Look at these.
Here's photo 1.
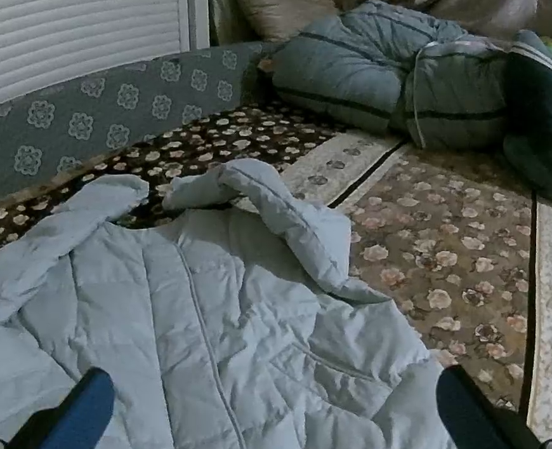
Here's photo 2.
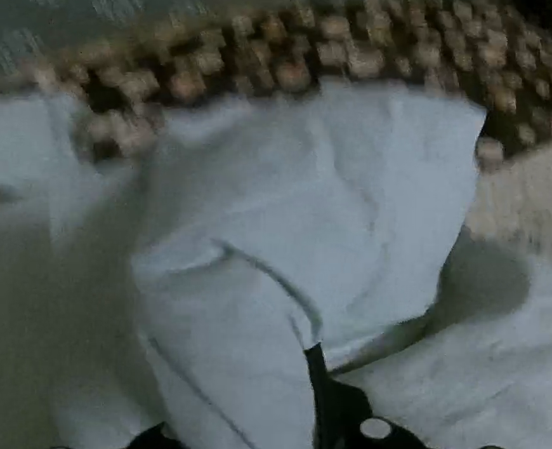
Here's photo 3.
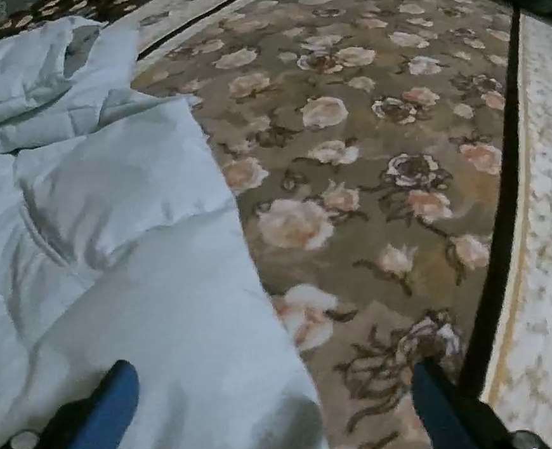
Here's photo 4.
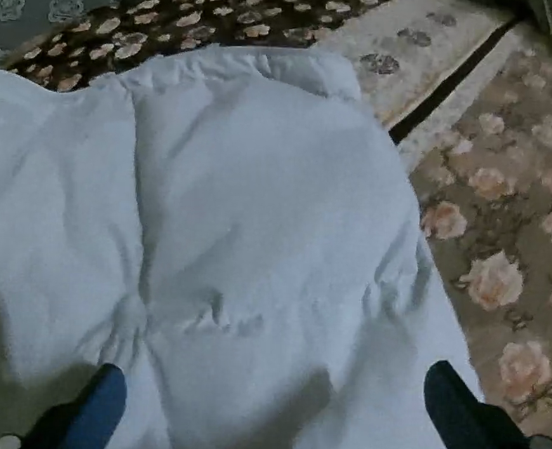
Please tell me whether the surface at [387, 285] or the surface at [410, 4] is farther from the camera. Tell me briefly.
The surface at [410, 4], I'd say.
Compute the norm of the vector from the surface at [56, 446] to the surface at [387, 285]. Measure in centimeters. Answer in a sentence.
They're about 13.2 cm apart.
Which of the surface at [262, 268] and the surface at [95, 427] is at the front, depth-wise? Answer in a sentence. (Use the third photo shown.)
The surface at [95, 427] is closer.
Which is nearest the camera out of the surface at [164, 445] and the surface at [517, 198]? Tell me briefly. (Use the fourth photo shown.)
the surface at [164, 445]
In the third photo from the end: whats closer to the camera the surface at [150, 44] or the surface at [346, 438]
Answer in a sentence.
It's the surface at [346, 438].
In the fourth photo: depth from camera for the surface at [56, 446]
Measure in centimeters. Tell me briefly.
Depth: 6.6 cm.
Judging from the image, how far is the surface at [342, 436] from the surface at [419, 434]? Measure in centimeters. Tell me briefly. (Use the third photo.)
3.8 cm
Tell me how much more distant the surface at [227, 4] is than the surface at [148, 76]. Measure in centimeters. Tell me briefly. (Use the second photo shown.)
Close to 10.7 cm.
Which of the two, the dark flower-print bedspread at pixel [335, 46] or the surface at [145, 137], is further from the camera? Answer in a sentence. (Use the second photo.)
The more distant is the dark flower-print bedspread at pixel [335, 46].
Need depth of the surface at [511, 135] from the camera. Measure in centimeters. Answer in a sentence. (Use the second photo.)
I'd say 39.2 cm.
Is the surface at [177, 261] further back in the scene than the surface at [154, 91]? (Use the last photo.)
no
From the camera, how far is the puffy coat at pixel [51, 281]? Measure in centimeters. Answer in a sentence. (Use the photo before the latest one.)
It's about 16.6 cm away.
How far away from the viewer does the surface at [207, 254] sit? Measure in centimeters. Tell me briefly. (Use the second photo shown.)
Depth: 8.9 cm.
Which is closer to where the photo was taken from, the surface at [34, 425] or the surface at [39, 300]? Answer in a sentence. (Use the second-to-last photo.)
The surface at [34, 425] is in front.
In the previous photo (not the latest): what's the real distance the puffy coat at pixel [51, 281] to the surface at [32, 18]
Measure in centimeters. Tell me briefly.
Roughly 83.5 cm.
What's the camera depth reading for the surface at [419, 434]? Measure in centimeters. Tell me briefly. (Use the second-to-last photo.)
Roughly 15.9 cm from the viewpoint.
